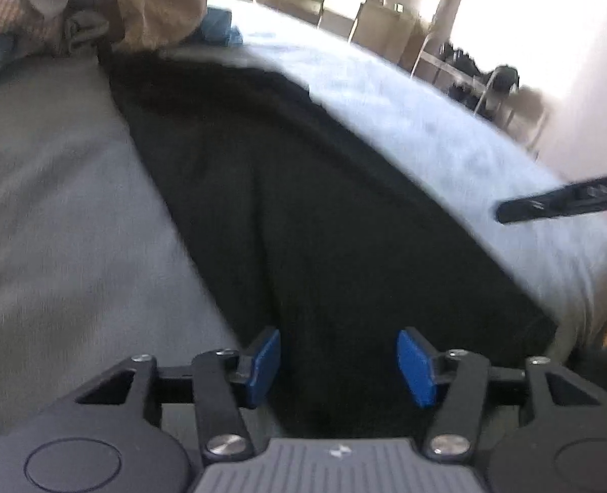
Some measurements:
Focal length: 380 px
measured depth of the black garment @ x=315, y=205 = 27.8 centimetres
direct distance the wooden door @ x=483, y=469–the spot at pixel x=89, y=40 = Not in view
the spot at pixel x=459, y=285 distance from viewpoint = 25.1 centimetres
farther of the spot at pixel x=478, y=140 and the spot at pixel x=343, y=159 = The spot at pixel x=478, y=140
